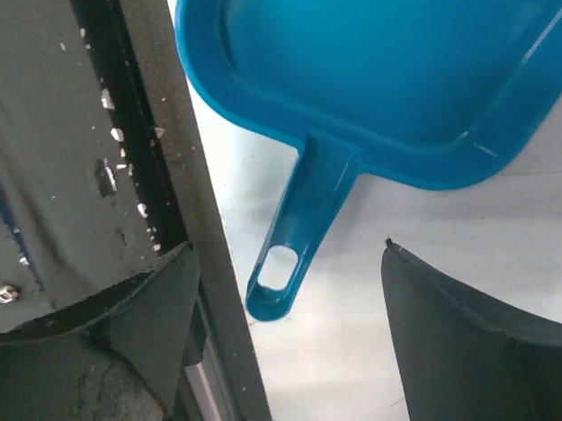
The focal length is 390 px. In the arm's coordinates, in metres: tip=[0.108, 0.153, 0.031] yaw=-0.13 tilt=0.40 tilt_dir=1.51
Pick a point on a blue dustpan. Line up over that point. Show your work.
Blue dustpan: at (405, 81)
Going straight down, the gripper lands at: (289, 249)
Error right in the picture ≈ 0.041 m
Error up in the picture ≈ 0.060 m
Picture right, in the arm's axes = (cos(yaw), sin(yaw)) = (cos(-0.13), sin(-0.13)) = (0.992, -0.130)
Picture up, in the arm's axes = (-sin(yaw), cos(yaw)) = (0.130, 0.992)
Move = error right × picture right + error up × picture up = 0.041 × (0.992, -0.130) + 0.060 × (0.130, 0.992) = (0.048, 0.054) m
Target = tip + move = (0.108, 0.153) + (0.048, 0.054) = (0.156, 0.207) m
Length of the move = √(0.048² + 0.054²) = 0.072 m
Lined up to begin with (within 0.02 m)? 0.072 ≥ 0.02, so no
